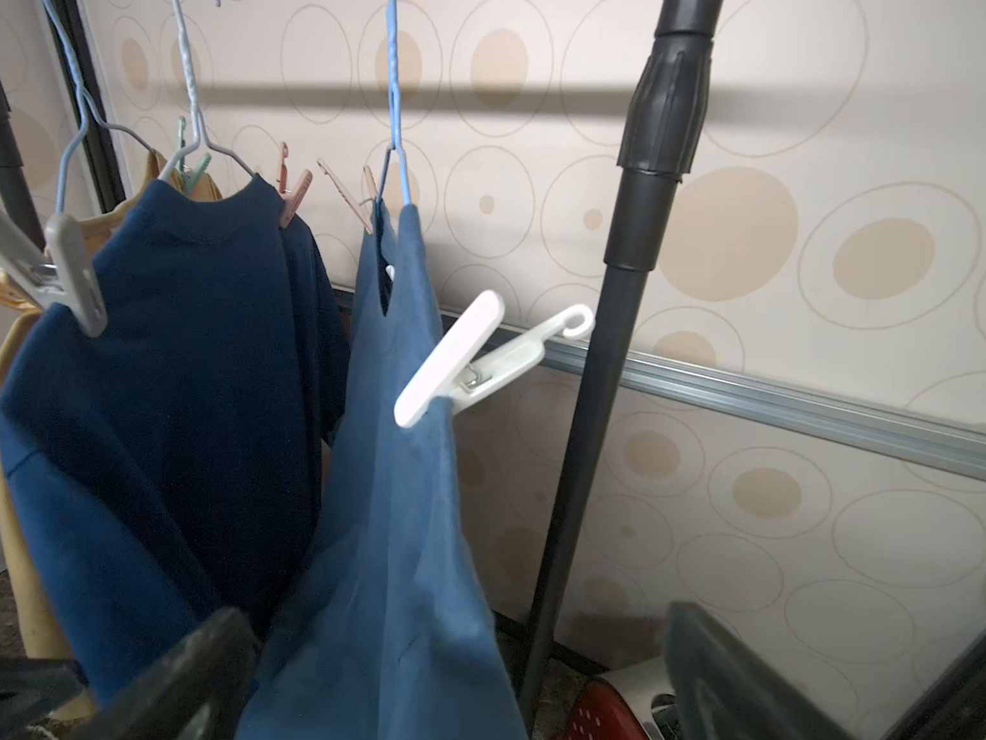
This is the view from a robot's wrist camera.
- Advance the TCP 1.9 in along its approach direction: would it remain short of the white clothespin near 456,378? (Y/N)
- Y.
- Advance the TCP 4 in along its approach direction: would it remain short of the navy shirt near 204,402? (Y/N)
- Y.
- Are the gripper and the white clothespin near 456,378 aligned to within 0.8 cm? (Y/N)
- N.
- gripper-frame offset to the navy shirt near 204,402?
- Left by 18.3 cm, then down by 6.2 cm, then forward by 20.5 cm.
